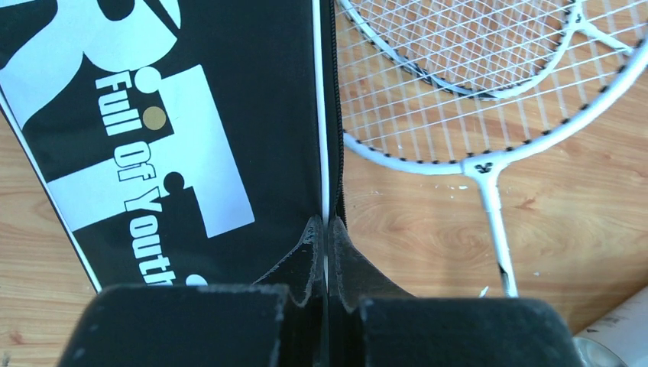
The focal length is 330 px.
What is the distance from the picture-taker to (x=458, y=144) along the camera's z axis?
27.5 centimetres

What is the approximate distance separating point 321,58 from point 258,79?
0.111 feet

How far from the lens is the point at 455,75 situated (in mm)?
265

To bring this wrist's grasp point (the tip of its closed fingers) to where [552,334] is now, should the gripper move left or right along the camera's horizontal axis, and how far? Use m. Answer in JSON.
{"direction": "right", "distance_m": 0.022}

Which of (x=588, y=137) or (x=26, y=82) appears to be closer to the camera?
(x=26, y=82)

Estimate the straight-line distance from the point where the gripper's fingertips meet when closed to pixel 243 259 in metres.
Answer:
0.063

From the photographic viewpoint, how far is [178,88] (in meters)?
0.168

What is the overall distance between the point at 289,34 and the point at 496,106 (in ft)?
0.657

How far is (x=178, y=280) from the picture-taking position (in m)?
0.186

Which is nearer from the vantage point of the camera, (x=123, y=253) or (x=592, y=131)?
(x=123, y=253)

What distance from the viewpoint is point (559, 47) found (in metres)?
0.288

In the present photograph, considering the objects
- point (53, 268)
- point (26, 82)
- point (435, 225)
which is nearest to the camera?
point (26, 82)

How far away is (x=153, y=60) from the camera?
0.544ft

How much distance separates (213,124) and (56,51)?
8.4cm

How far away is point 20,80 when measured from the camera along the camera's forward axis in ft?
0.538

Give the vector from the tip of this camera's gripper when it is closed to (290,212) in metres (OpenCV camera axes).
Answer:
(-0.020, -0.004, 0.031)

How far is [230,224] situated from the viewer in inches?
7.11

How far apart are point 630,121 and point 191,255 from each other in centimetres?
42.6

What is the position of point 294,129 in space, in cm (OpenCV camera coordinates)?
(-1.9, -3.0, 17.4)

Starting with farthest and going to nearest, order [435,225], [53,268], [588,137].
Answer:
[588,137], [435,225], [53,268]

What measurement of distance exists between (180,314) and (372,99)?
0.234 meters

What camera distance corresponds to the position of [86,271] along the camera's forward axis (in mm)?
184

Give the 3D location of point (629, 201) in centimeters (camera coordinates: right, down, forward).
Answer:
(31.7, 1.6, 34.6)

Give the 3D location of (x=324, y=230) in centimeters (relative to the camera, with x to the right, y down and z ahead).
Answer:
(-0.2, 1.7, 13.1)

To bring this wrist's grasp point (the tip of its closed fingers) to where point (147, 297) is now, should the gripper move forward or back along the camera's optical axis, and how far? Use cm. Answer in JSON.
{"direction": "back", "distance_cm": 11.6}

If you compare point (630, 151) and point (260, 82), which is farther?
point (630, 151)

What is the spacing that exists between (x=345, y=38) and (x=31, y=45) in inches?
7.06
